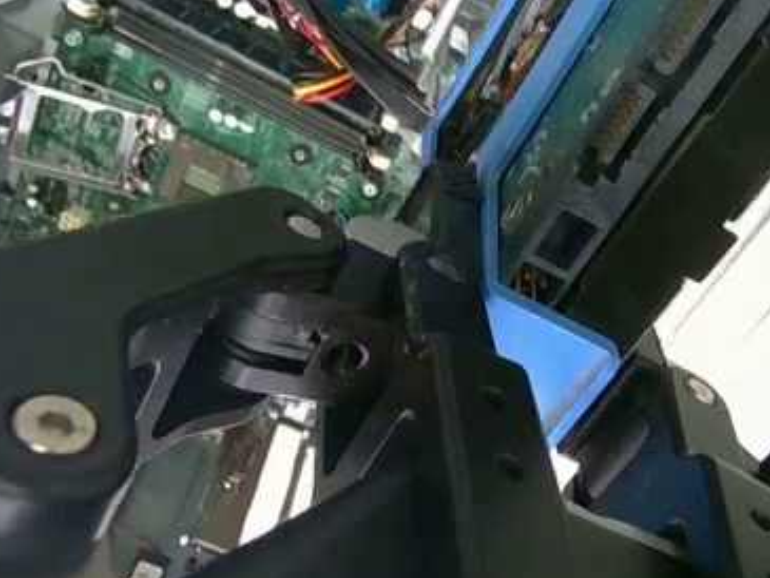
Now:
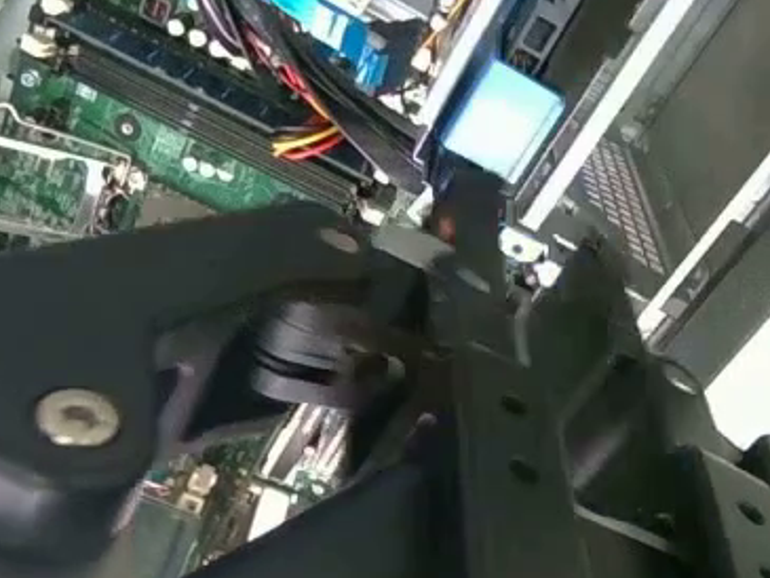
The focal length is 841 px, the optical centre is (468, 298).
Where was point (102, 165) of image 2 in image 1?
[136, 117]
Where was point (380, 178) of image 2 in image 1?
[388, 123]
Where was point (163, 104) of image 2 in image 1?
[192, 61]
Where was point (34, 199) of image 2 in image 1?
[74, 149]
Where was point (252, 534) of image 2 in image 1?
[267, 464]
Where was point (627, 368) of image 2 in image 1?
moved
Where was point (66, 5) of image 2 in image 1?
out of view
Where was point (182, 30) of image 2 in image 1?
out of view
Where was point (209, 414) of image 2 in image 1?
on the gripper
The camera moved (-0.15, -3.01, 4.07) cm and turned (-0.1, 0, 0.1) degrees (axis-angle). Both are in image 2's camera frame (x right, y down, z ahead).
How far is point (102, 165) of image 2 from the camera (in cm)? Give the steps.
Same point in image 1: (136, 117)
Lens distortion: small
Corrected for the turn = (136, 117) rotated by (0.1, 0, -0.1) degrees = (136, 116)
Parallax in y = 116 - 165 = -49 px
Pixels from centre = 116 - 298 = -182 px
Depth = (focal length * move down - pixels from centre * move ahead) / parallax = (841 * (-3.01) - (-182) * 4.07) / (-49) = (-2531.41 - (-740.74)) / (-49) = -1790.67 / (-49) = 36.5 cm
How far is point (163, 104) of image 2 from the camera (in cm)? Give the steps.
Same point in image 1: (192, 61)
Lens distortion: small
Corrected for the turn = (192, 61) rotated by (0.1, 0, -0.1) degrees = (191, 60)
Parallax in y = 60 - 104 = -44 px
Pixels from centre = 60 - 298 = -238 px
Depth = (focal length * move down - pixels from centre * move ahead) / parallax = (841 * (-3.01) - (-238) * 4.07) / (-44) = (-2531.41 - (-968.66)) / (-44) = -1562.75 / (-44) = 35.5 cm
